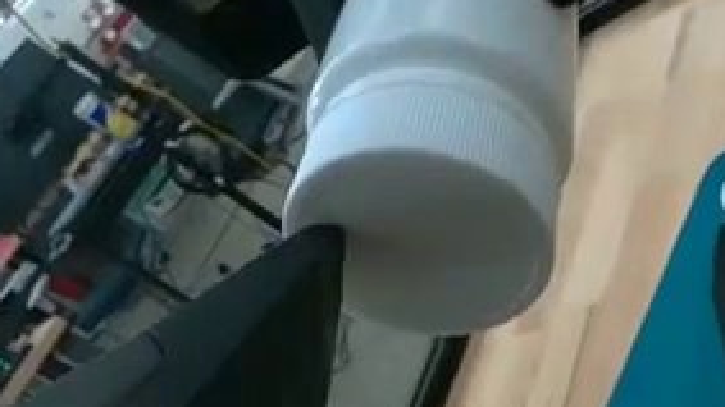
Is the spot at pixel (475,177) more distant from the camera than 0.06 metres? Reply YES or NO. YES.
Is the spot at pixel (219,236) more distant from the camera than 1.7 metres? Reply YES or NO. YES.
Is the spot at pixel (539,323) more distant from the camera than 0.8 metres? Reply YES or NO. NO.
